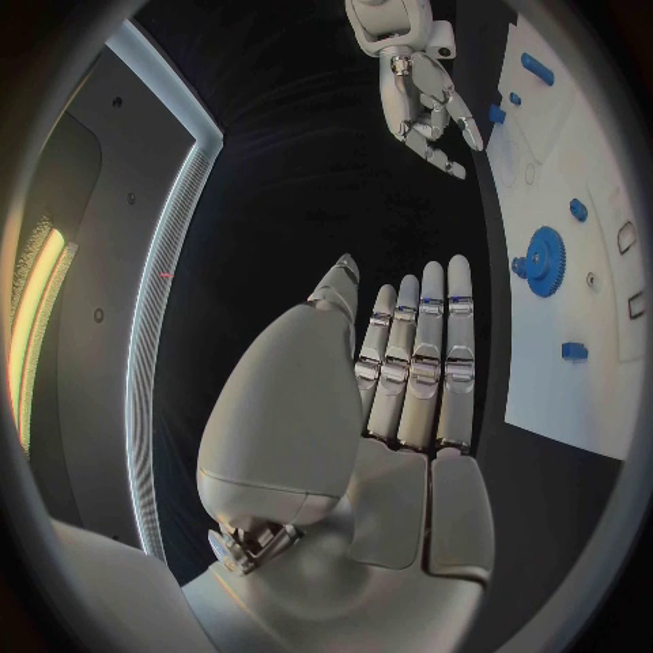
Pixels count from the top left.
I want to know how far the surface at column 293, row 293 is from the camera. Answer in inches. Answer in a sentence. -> The surface at column 293, row 293 is at a depth of 27.0 in.
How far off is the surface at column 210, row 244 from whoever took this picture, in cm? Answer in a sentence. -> The depth of the surface at column 210, row 244 is 91.5 cm.
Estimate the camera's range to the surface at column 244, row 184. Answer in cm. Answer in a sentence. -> The range from the camera to the surface at column 244, row 184 is 92.9 cm.
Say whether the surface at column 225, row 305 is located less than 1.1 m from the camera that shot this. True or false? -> true
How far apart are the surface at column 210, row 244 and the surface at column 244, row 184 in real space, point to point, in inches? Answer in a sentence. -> The surface at column 210, row 244 and the surface at column 244, row 184 are 13.8 in apart.
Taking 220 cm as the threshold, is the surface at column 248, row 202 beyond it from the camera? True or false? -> false
